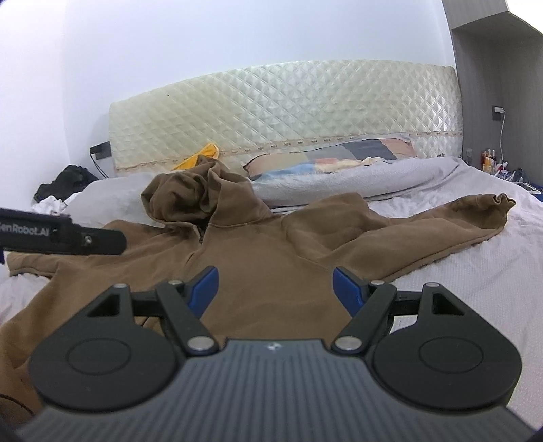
**How much extra depth does the spot at pixel (357,163) have over the spot at pixel (421,217)? (in millimetres) Answer in a sentence.**
I'd say 211 mm.

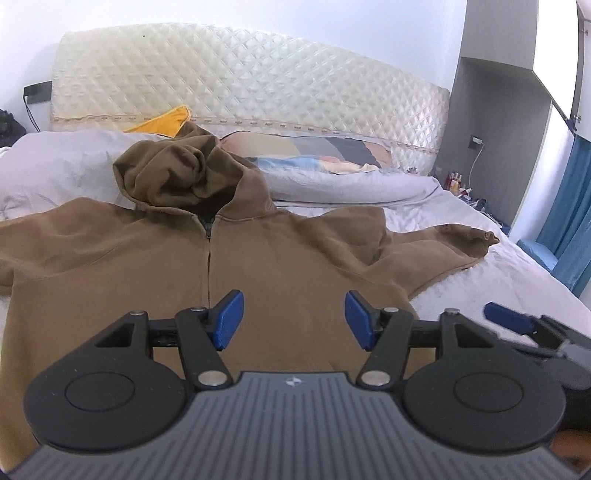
**How much extra depth does the spot at pixel (424,48) have over the spot at pixel (144,220)? (in millimetres) Answer in a sentence.**
I'd say 596 mm.

